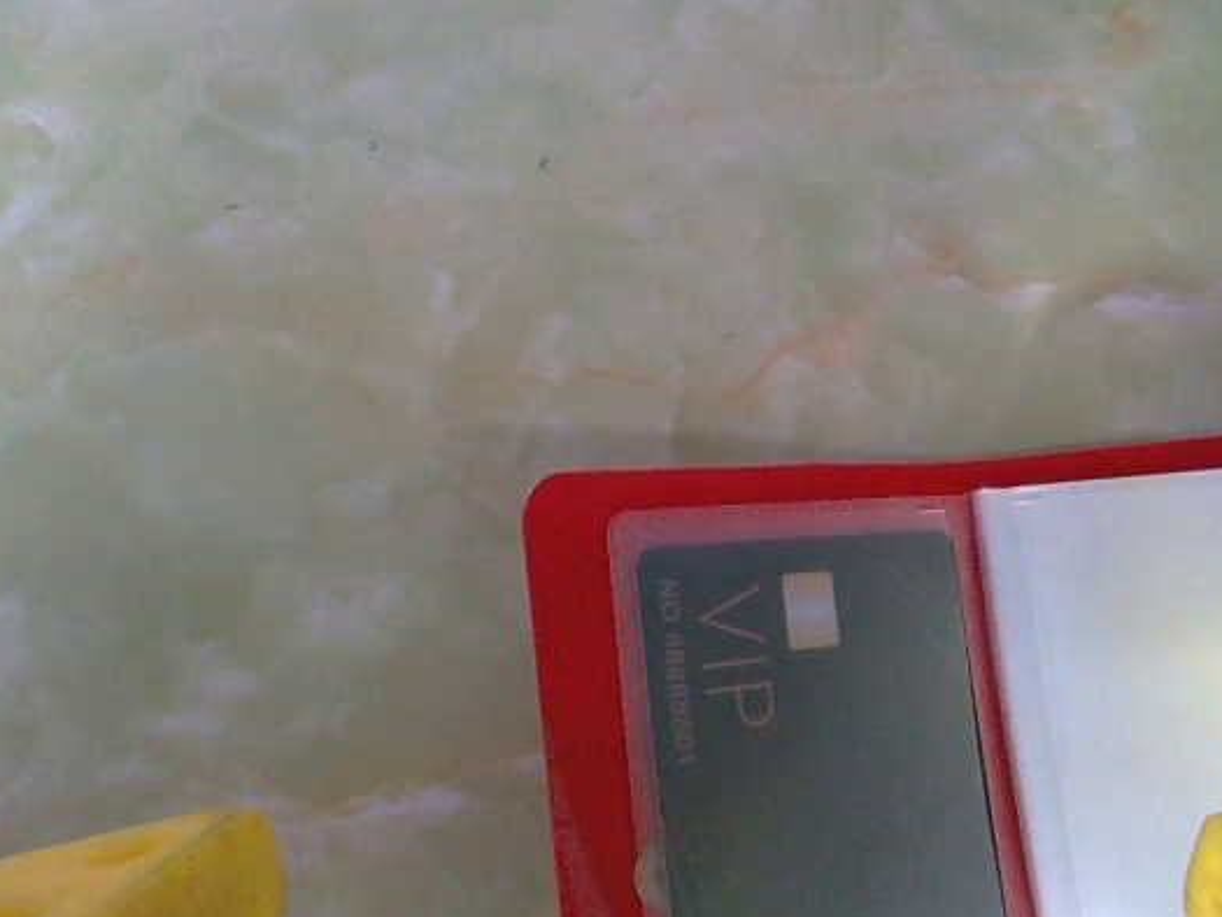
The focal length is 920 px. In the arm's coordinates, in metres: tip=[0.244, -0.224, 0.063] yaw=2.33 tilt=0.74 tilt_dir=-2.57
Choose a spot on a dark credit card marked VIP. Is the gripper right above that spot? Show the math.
Dark credit card marked VIP: pixel (832, 887)
Going straight down, the gripper lands at: (696, 783)
Gap right in the image ~ 0.019 m
Gap up in the image ~ -0.014 m
Image right, in the arm's axes = (cos(yaw), sin(yaw)) = (cos(2.33), sin(2.33)) = (-0.688, 0.725)
Image up, in the arm's axes = (-sin(yaw), cos(yaw)) = (-0.725, -0.688)
Move = gap right * image right + gap up * image up = 0.019 * (-0.688, 0.725) + (-0.014) * (-0.725, -0.688) = (-0.003, 0.023) m
New position = tip + move = (0.244, -0.224) + (-0.003, 0.023) = (0.241, -0.201) m
Length of the move = sqrt((-0.003)**2 + 0.023**2) = 0.023 m
Lined up (within 0.02 m)? 0.023 >= 0.02, so no
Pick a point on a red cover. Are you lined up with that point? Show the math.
Red cover: pixel (573, 506)
Going straight down, the gripper lands at: (696, 783)
Gap right in the image ~ -0.019 m
Gap up in the image ~ 0.037 m
Image right, in the arm's axes = (cos(yaw), sin(yaw)) = (cos(2.33), sin(2.33)) = (-0.688, 0.725)
Image up, in the arm's axes = (-sin(yaw), cos(yaw)) = (-0.725, -0.688)
Move = gap right * image right + gap up * image up = -0.019 * (-0.688, 0.725) + 0.037 * (-0.725, -0.688) = (-0.014, -0.039) m
New position = tip + move = (0.244, -0.224) + (-0.014, -0.039) = (0.230, -0.263) m
Length of the move = sqrt((-0.014)**2 + (-0.039)**2) = 0.041 m
Lined up (within 0.02 m)? 0.041 >= 0.02, so no
